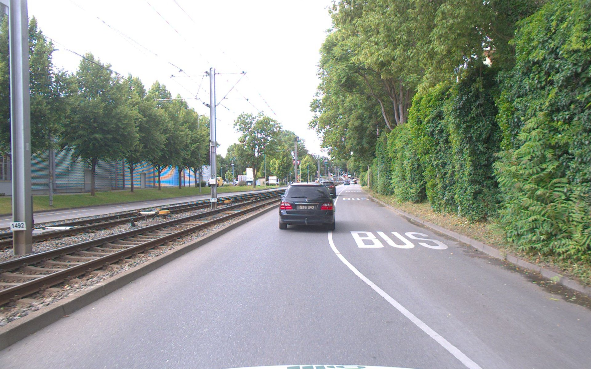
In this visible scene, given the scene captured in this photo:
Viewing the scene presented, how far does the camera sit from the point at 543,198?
8879 millimetres

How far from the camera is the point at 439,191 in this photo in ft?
63.6

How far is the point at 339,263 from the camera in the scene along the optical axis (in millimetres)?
9328

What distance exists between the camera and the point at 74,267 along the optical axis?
914 cm

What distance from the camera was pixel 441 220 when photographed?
17304mm

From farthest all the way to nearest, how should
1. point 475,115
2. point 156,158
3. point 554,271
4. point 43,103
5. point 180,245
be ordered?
point 156,158 → point 43,103 → point 475,115 → point 180,245 → point 554,271

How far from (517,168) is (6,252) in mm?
10957

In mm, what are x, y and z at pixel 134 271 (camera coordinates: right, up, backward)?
(-2521, -1313, -7582)

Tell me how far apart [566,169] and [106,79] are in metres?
43.5

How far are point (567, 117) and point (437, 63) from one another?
6747mm

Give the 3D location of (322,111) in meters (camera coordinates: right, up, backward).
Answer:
(3.04, 9.22, -68.95)

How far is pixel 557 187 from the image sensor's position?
8.67 meters

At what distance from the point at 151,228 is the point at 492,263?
10128 mm

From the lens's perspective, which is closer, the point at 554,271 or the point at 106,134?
the point at 554,271

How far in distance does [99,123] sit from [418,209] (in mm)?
33047

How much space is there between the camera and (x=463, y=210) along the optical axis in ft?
52.8

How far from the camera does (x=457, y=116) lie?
15.3m

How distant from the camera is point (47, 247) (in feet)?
38.5

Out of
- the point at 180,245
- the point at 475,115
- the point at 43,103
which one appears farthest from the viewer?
the point at 43,103

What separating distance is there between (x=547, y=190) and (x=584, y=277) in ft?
6.85

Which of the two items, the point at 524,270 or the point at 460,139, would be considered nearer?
the point at 524,270

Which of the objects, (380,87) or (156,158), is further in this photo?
(156,158)

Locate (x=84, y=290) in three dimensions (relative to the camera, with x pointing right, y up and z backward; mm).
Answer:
(-2728, -1312, -6286)
